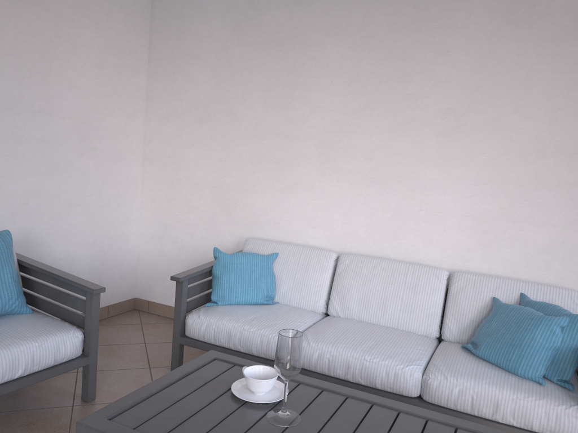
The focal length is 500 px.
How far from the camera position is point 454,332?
271 centimetres

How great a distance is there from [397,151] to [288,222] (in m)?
0.88

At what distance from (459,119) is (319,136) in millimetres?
876

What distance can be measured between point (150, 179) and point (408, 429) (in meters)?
2.91

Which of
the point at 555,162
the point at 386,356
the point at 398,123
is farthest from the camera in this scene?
the point at 398,123

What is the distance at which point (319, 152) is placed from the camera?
3307 millimetres

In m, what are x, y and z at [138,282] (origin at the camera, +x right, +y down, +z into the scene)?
(-1.22, 0.53, 4.04)

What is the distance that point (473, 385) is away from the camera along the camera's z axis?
2208 mm

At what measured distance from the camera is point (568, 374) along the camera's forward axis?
222 centimetres

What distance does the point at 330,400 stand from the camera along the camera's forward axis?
5.80 ft

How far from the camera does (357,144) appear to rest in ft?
10.5

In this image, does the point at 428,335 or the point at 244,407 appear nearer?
the point at 244,407

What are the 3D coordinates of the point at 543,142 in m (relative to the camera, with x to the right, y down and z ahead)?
(1.40, -0.41, 2.75)

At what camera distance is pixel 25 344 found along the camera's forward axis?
7.28 ft

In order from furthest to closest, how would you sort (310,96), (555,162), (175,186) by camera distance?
(175,186) > (310,96) > (555,162)

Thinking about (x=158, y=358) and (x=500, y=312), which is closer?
(x=500, y=312)

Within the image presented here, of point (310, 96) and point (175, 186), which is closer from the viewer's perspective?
point (310, 96)

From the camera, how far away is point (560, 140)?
8.90 feet

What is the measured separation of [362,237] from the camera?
10.6ft

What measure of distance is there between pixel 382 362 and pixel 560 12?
207 cm

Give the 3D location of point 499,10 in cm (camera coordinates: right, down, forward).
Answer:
(118, -115, 280)

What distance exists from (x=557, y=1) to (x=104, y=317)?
358cm

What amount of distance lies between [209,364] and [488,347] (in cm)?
134
